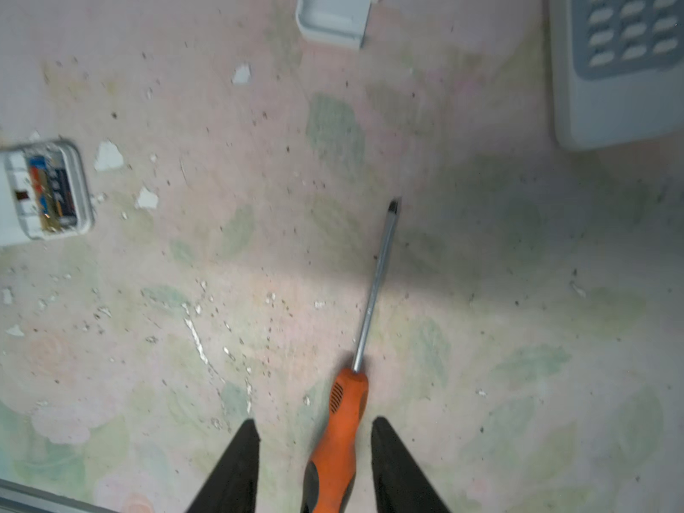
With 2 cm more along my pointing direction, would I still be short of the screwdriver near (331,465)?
yep

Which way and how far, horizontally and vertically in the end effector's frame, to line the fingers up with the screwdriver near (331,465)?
right by 1.3 cm and down by 8.5 cm

